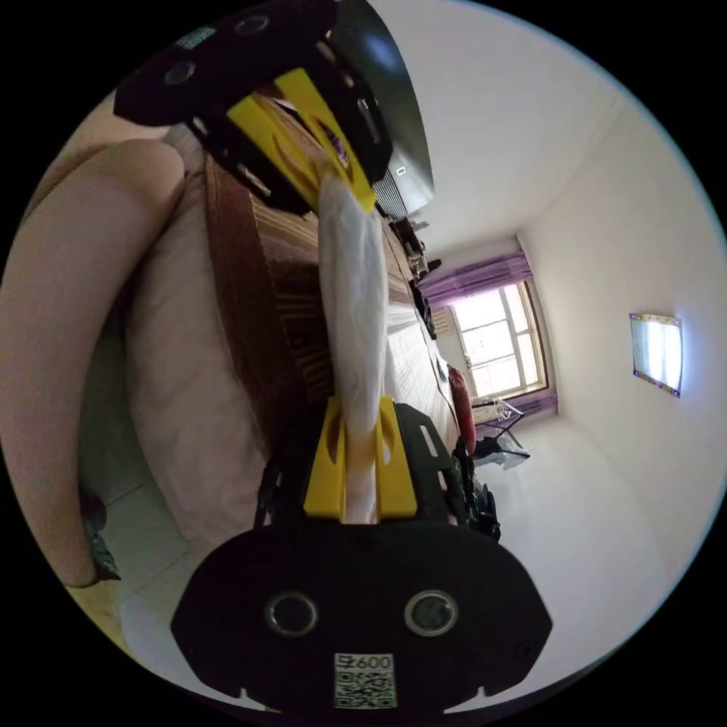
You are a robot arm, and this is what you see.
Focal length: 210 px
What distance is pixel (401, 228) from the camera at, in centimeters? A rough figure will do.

The depth is 307 centimeters.

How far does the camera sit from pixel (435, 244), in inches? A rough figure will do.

It's 180 inches away.

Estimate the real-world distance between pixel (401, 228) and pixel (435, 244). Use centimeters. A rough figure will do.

I'd say 205 centimeters.

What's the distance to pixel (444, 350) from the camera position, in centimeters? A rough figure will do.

639 centimeters from the camera.

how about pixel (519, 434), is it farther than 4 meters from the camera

Yes.

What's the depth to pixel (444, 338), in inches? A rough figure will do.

Maybe 252 inches.

